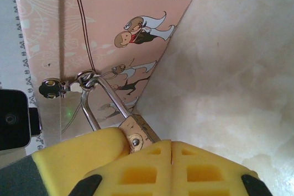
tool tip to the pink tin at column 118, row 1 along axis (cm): 4
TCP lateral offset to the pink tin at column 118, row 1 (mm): left: 24
